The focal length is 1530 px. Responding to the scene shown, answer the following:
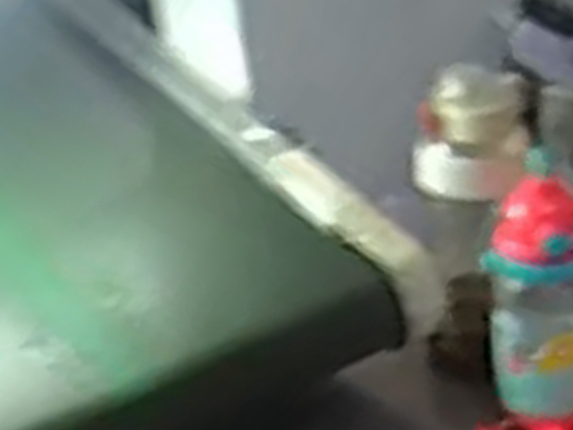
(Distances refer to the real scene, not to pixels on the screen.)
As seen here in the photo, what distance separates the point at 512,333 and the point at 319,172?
0.210m

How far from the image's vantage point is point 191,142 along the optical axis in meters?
1.266

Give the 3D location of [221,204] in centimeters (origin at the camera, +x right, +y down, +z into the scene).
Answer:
(-4.9, -0.8, 122.5)

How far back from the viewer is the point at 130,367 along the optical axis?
110.4 cm

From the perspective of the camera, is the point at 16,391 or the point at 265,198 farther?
the point at 265,198

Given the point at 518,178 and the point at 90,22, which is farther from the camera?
the point at 90,22

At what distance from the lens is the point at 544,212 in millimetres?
1103

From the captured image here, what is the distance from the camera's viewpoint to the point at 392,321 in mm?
1181

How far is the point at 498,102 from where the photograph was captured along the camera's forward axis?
3.825 ft

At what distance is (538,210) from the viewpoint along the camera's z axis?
3.625 feet

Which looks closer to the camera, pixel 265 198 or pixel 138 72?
pixel 265 198

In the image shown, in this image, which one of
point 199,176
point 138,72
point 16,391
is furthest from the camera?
point 138,72

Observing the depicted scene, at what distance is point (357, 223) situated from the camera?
47.22 inches

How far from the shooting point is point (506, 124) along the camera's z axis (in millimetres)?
1174

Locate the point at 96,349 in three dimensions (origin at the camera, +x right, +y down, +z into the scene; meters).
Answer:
(-0.131, 0.094, 1.101)

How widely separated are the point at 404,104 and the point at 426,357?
1.184ft

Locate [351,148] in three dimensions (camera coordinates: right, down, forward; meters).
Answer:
(0.065, -0.067, 1.550)

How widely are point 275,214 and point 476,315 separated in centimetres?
18.5

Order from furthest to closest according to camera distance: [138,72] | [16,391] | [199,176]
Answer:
[138,72] → [199,176] → [16,391]

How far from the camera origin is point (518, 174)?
1.137m

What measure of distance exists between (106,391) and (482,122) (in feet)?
1.129

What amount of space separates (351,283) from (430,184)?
3.86 inches

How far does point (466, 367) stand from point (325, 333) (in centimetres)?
14.8
